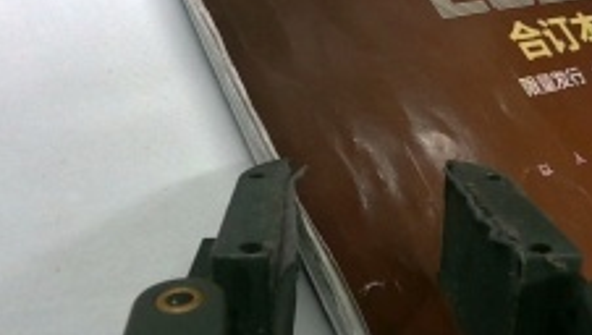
the point at column 373, row 155 depth beyond the point at column 255, row 208 (metres) ... 0.032
distance camera to the book at column 559, row 90 (metres) ... 0.158
the point at column 336, row 24 or the point at column 344, row 168 farther away ... point at column 336, row 24
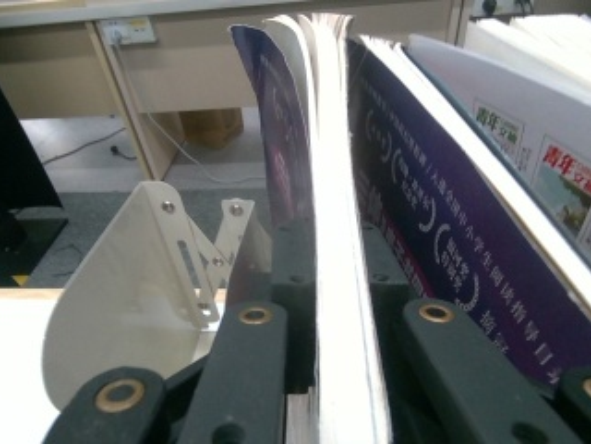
the white bookend at column 126, row 295 depth beyond the white book at column 578, row 139 (metres) ... 0.133
distance camera to the point at column 71, row 348 (metres) ... 0.199
the point at column 15, row 217 or the point at column 54, row 174 farther away ... point at column 54, row 174
